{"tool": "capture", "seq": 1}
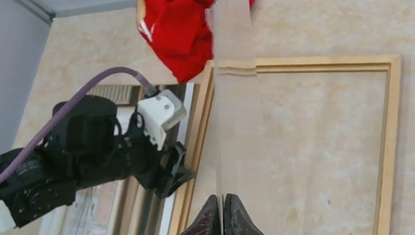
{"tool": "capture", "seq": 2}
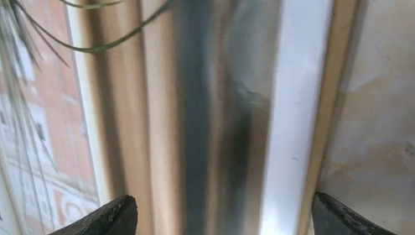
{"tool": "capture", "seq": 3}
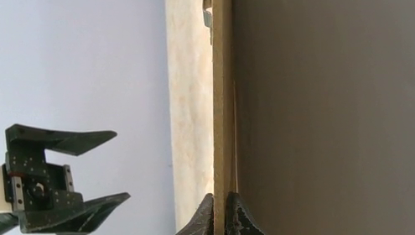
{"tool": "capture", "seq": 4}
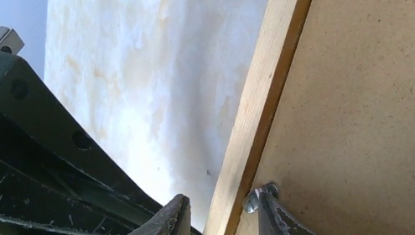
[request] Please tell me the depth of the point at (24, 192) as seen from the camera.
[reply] 0.141 m.
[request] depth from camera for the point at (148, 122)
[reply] 0.276 m.
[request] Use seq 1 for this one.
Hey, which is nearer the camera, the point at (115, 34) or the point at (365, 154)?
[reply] The point at (365, 154).
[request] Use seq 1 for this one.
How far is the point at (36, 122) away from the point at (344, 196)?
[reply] 0.698 m.
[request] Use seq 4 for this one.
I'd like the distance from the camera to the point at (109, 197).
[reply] 0.168 m.
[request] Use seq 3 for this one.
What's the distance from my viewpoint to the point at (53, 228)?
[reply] 0.427 m.
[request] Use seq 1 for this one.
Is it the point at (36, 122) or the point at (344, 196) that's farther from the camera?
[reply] The point at (36, 122).
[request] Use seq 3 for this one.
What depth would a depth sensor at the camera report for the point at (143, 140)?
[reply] 0.937 m.
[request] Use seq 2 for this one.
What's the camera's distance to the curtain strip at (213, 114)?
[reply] 0.157 m.
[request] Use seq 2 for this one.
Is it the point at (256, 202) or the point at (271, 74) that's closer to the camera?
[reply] The point at (271, 74).
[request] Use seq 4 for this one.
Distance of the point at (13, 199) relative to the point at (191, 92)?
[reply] 0.118 m.
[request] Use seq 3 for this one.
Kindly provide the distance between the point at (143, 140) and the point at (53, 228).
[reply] 0.515 m.
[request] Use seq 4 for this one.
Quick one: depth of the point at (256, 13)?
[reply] 0.177 m.
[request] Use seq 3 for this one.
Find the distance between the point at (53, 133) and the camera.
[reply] 0.480 m.
